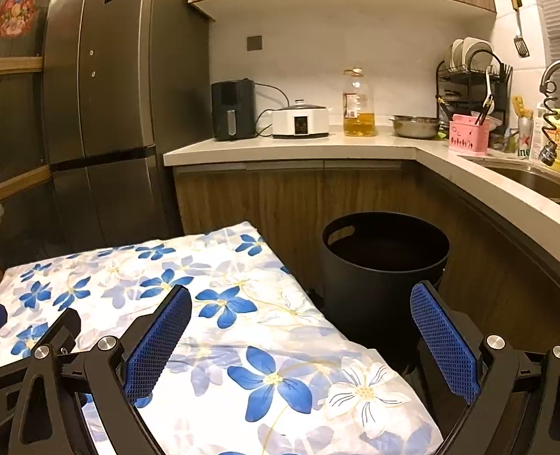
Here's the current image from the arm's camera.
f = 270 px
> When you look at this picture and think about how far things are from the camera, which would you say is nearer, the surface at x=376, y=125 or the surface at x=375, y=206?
surface at x=375, y=206
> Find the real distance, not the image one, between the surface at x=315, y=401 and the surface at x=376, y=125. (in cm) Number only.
144.5
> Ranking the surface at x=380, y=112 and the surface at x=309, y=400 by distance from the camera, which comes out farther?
surface at x=380, y=112
